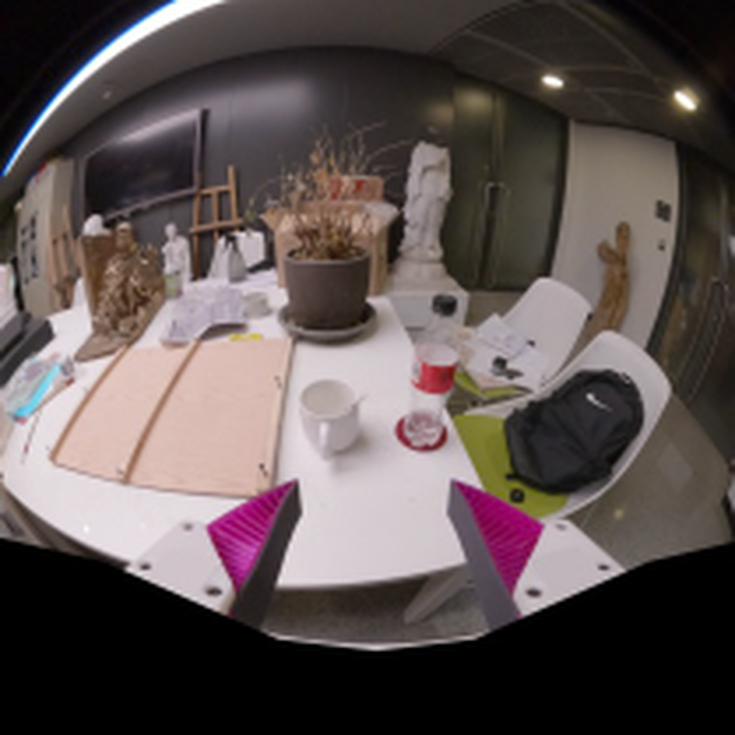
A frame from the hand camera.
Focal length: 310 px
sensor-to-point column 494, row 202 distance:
111.9 inches
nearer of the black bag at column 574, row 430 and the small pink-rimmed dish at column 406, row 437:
the small pink-rimmed dish
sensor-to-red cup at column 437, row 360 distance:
15.0 inches
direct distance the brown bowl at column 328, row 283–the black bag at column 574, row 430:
29.8 inches
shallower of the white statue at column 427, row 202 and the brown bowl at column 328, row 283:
the brown bowl
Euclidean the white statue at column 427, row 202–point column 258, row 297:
73.1 inches
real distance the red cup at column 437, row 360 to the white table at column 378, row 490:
8.0 inches
